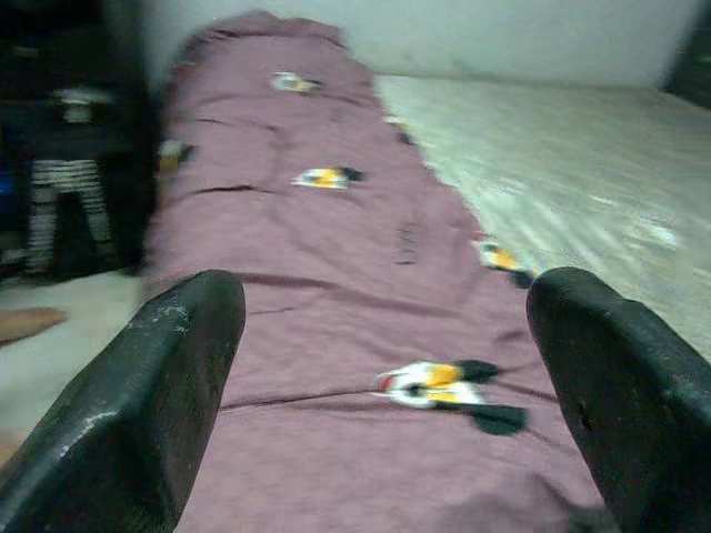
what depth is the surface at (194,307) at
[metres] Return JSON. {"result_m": 0.08}
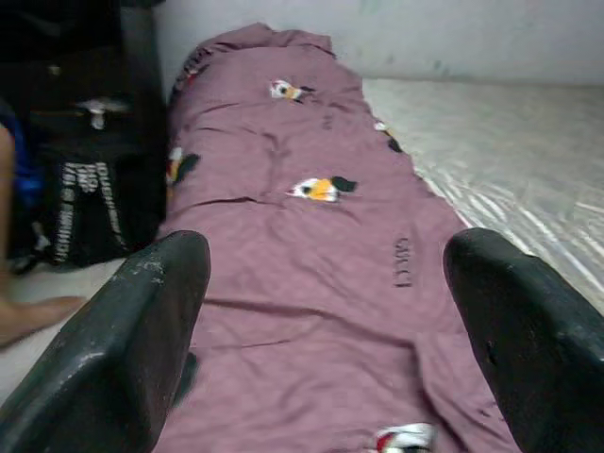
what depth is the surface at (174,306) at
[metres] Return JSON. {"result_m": 0.08}
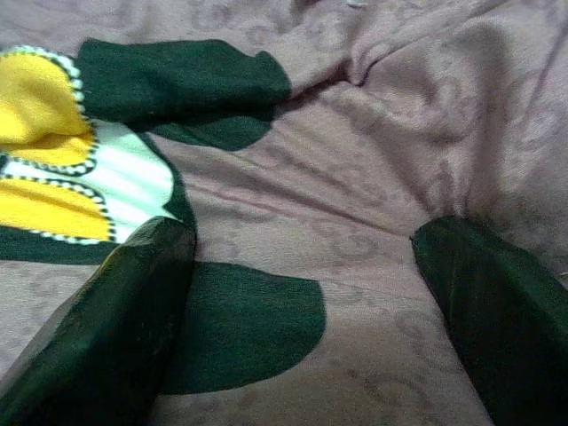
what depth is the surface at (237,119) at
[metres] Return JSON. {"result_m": 0.11}
